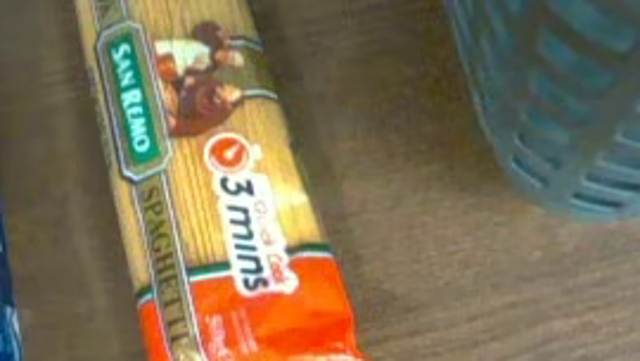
distance from camera to point column 266, row 214: 32cm.
distance from camera to point column 36, row 141: 37cm.
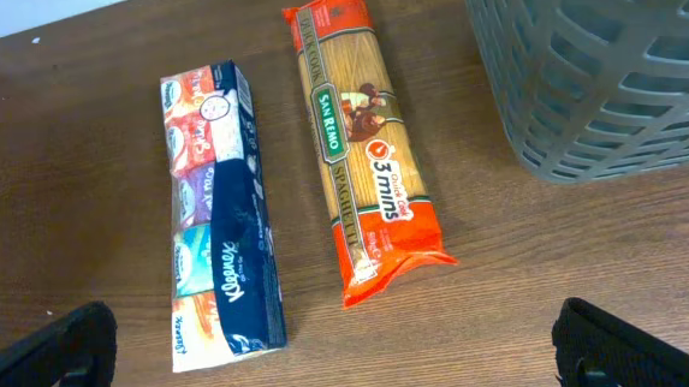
distance from camera to point column 396, row 59: 39cm.
distance from camera to point column 39, row 287: 41cm.
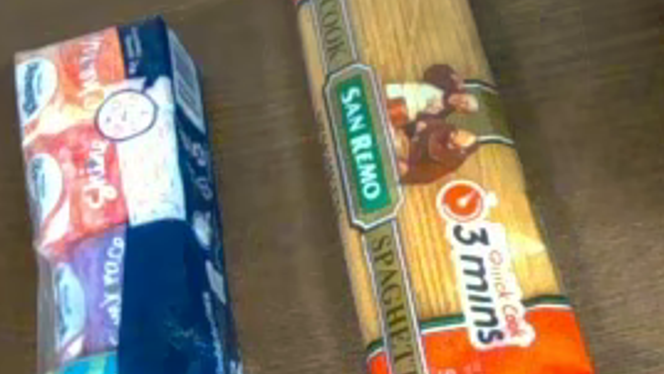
distance from camera to point column 422, row 65: 36cm.
distance from camera to point column 266, row 95: 42cm.
